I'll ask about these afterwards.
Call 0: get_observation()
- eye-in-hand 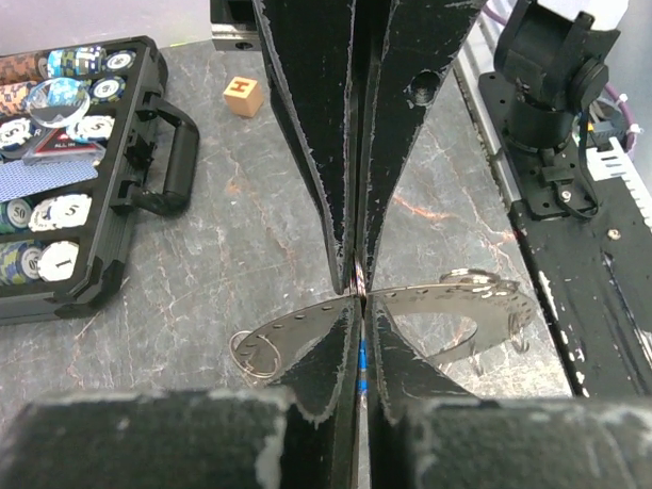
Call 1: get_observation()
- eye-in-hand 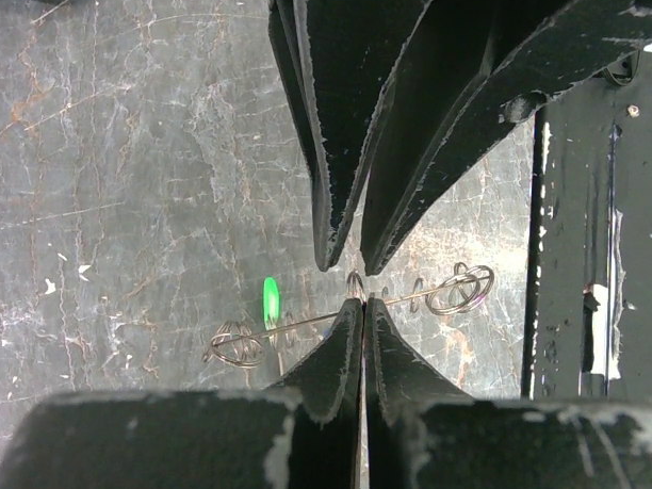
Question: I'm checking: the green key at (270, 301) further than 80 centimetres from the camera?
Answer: No

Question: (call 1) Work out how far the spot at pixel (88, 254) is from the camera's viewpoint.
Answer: ~34.9 centimetres

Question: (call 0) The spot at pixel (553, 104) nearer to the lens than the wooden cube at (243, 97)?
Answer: Yes

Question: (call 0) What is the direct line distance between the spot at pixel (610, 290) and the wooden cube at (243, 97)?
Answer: ~41.8 centimetres

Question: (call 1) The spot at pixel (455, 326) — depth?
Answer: ~34.2 centimetres

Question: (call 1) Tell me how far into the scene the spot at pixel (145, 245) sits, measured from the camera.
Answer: ~35.1 centimetres

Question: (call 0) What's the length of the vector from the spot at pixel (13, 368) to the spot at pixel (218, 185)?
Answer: ~24.7 centimetres

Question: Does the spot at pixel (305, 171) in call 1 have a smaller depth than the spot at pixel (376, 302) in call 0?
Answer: No

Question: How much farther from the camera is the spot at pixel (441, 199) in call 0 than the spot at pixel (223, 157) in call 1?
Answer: 8.4 centimetres

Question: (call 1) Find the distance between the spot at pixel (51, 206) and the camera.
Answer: ~35.5 centimetres

